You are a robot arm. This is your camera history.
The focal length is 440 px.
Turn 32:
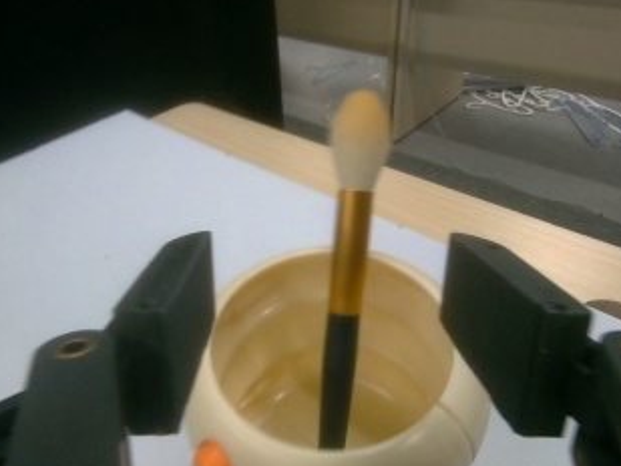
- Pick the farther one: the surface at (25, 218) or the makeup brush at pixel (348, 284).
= surface at (25, 218)
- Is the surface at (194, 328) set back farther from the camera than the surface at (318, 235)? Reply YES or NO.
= NO
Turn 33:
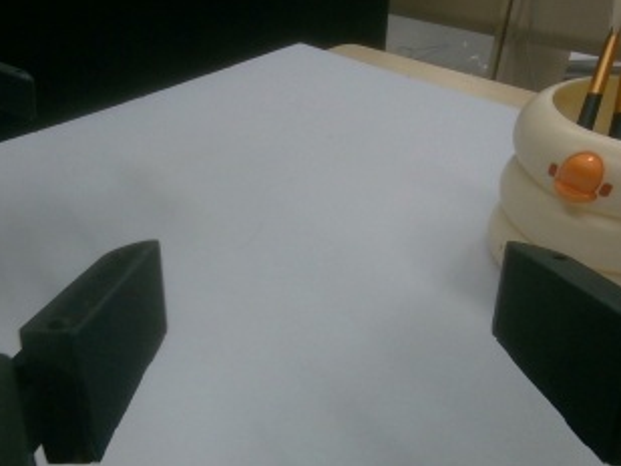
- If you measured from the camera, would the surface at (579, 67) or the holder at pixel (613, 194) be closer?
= holder at pixel (613, 194)
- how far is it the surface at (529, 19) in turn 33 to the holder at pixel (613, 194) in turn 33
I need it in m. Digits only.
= 1.538
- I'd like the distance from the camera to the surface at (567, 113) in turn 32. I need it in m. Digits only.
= 1.855
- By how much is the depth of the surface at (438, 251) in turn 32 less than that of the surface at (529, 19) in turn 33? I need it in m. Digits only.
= 1.124
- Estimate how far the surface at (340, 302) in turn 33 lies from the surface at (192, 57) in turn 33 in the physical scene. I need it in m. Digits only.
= 0.888
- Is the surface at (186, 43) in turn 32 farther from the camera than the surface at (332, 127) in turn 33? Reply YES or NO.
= YES
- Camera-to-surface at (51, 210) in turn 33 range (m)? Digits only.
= 0.343
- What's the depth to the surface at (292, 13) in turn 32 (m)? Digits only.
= 1.784
